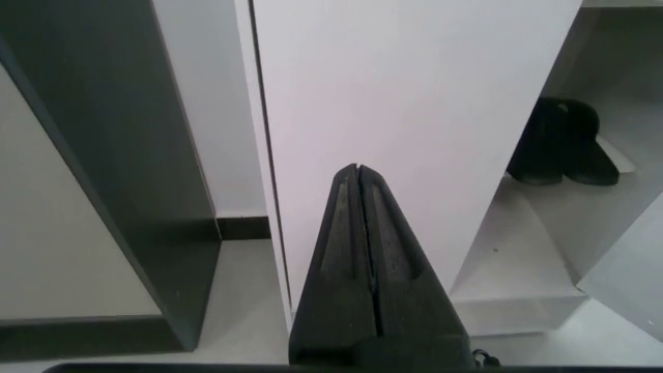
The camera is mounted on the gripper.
Question: For this image, is the camera closer to the point at (604, 42) or not, when compared with the point at (308, 52)? Answer yes or no.
Answer: No.

Question: Find the real distance, not the image one, between the point at (308, 52) and the point at (184, 297). No need to be exact. Don't use digits.
Answer: Five hundred thirty-nine millimetres.

Question: camera to the point at (184, 297) distance pls
No need to be exact. Don't use digits.
Answer: Six hundred forty-one millimetres.

Question: The point at (326, 132) and the point at (510, 306): how much farther off is the second one? No need to be exact. Don't use digits.
Answer: Three hundred nineteen millimetres.

Question: Depth to the point at (415, 207), please. No need to be exact. Don't use digits.
Answer: Four hundred twenty-six millimetres.

Question: Give the depth of the point at (250, 238) relative to the camera. No need to be exact. Don't use digits.
Answer: Eight hundred ninety-nine millimetres.

